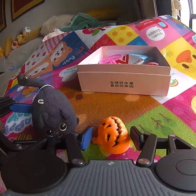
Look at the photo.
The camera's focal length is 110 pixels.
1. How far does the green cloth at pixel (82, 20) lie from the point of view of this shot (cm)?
79.8 cm
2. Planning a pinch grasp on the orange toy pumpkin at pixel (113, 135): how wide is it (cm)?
4.9 cm
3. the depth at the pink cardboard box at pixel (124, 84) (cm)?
23.2 cm
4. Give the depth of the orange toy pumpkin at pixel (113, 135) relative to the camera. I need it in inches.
5.3 in
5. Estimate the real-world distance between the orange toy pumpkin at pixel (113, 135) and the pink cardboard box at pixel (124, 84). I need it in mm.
128 mm
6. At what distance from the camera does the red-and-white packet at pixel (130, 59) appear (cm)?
28.4 cm
